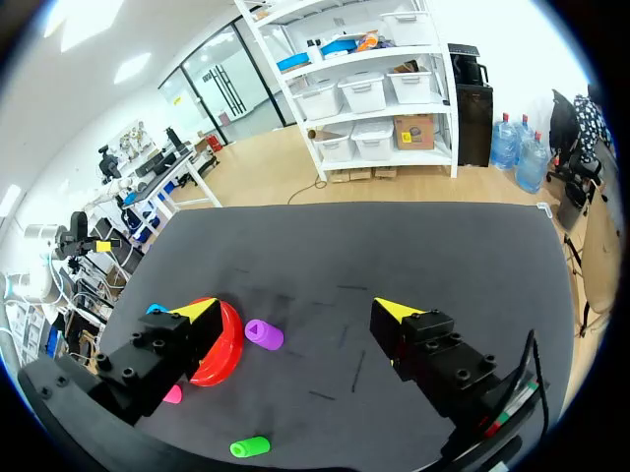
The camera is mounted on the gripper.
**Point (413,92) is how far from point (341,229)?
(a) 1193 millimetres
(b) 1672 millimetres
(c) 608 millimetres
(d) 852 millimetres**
(a) 1193 millimetres

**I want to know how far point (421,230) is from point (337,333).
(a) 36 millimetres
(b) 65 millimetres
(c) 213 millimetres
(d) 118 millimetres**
(c) 213 millimetres

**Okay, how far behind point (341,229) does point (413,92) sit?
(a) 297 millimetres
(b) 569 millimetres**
(b) 569 millimetres

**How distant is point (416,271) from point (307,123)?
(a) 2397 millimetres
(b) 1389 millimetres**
(b) 1389 millimetres

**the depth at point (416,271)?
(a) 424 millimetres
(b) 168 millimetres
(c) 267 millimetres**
(c) 267 millimetres

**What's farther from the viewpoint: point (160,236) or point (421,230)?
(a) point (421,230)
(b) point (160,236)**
(b) point (160,236)

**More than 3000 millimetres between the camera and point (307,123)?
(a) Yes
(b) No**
(b) No

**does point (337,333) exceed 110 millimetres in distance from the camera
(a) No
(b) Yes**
(b) Yes

